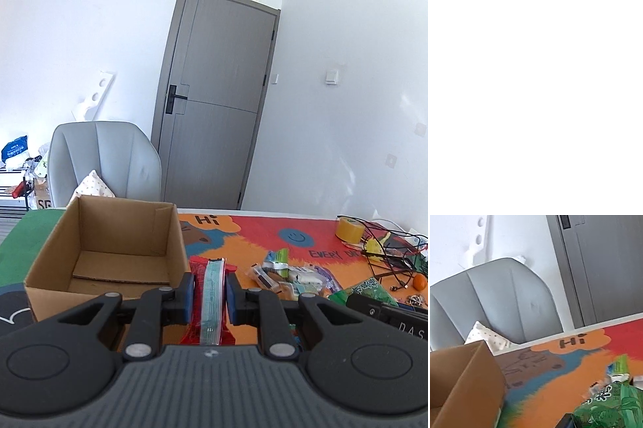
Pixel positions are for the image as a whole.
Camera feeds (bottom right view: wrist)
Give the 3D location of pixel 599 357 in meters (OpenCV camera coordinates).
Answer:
(0.105, 0.059, 0.479)

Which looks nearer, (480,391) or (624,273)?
(480,391)

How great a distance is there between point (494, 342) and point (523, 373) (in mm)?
504

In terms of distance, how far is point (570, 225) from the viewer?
74.01 inches

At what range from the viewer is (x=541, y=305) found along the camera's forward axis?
3.426ft

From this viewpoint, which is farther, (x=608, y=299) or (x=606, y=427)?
(x=608, y=299)

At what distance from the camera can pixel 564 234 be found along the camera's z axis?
190.5 centimetres

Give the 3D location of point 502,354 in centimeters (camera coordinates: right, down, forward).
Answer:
(-7.2, 6.9, 62.1)

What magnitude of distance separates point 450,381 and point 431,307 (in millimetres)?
573

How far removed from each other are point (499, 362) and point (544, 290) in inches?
19.40

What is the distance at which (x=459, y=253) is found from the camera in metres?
2.015

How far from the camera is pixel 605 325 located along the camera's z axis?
23.72 inches

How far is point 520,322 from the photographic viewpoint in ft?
3.547

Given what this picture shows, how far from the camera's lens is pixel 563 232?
1.899m

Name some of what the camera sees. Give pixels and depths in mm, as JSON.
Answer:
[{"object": "green snack packet", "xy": [611, 425], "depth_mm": 118}]

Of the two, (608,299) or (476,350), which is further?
(608,299)

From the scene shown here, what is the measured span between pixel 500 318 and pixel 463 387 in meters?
0.757

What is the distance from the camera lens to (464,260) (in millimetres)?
2024
